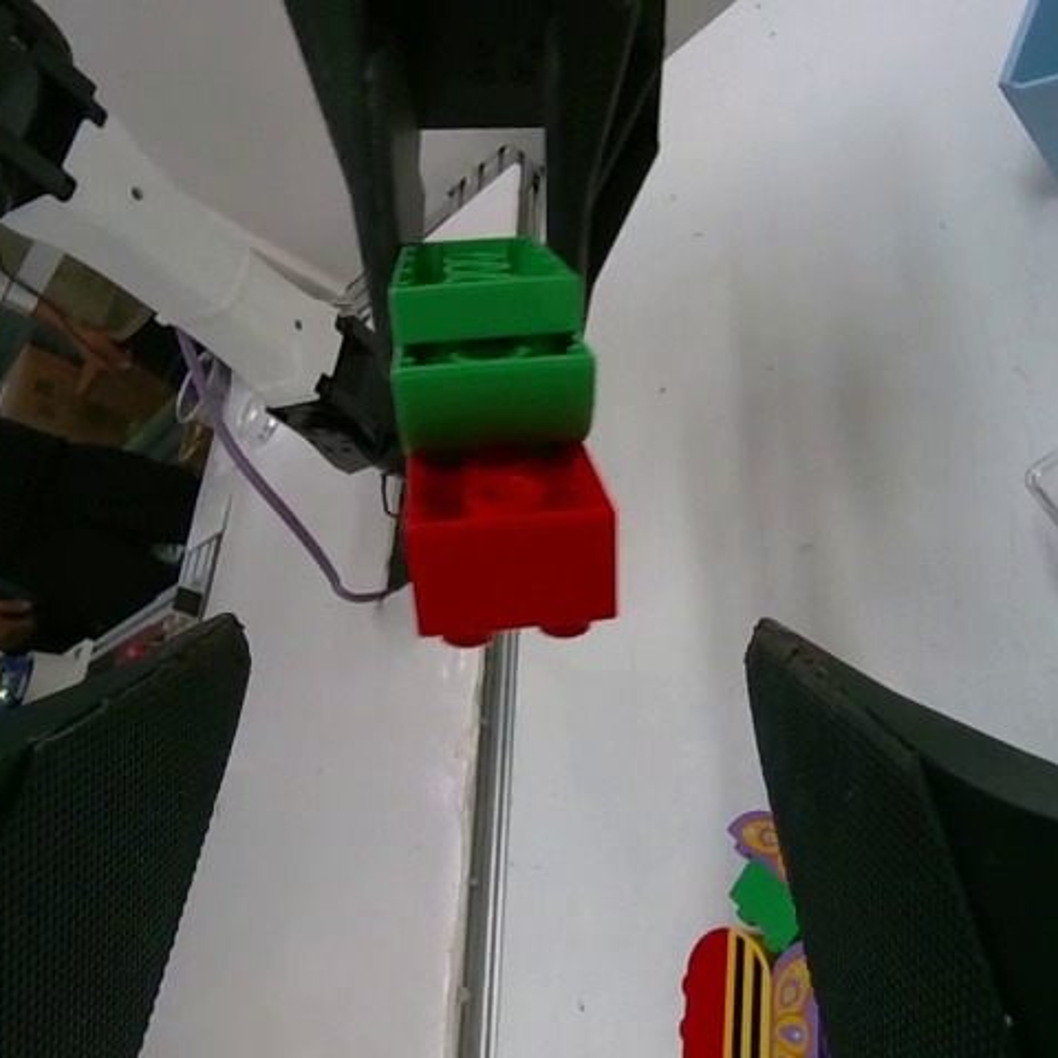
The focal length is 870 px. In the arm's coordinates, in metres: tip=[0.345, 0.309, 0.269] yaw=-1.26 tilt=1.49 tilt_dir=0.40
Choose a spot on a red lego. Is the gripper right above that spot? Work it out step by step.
Red lego: at (510, 530)
Spot straight below the gripper: (1019, 866)
Gap right in the image ≈ 0.024 m (measured in the arm's xy plane; from this camera angle, the point appears left of the landing spot)
Gap up in the image ≈ 0.003 m
Image right, in the arm's axes = (cos(yaw), sin(yaw)) = (cos(-1.26), sin(-1.26)) = (0.306, -0.952)
Image up, in the arm's axes = (-sin(yaw), cos(yaw)) = (0.952, 0.306)
Move = gap right · image right + gap up · image up = 0.024 · (0.306, -0.952) + 0.003 · (0.952, 0.306) = (0.010, -0.022) m
Target = tip + move = (0.345, 0.309) + (0.010, -0.022) = (0.355, 0.287) m
Length of the move = √(0.010² + (-0.022)²) = 0.024 m
Lined up (within 0.02 m)? 0.024 ≥ 0.02, so no
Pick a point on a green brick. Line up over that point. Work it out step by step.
Green brick: at (514, 391)
Spot straight below the gripper: (1019, 866)
Gap right in the image ≈ 0.027 m (measured in the arm's xy plane; from this camera angle, the point appears left of the landing spot)
Gap up in the image ≈ 0.026 m
Image right, in the arm's axes = (cos(yaw), sin(yaw)) = (cos(-1.26), sin(-1.26)) = (0.306, -0.952)
Image up, in the arm's axes = (-sin(yaw), cos(yaw)) = (0.952, 0.306)
Move = gap right · image right + gap up · image up = 0.027 · (0.306, -0.952) + 0.026 · (0.952, 0.306) = (0.033, -0.018) m
Target = tip + move = (0.345, 0.309) + (0.033, -0.018) = (0.378, 0.291) m
Length of the move = √(0.033² + (-0.018)²) = 0.038 m
Lined up before moving (within 0.02 m)? 0.038 ≥ 0.02, so no
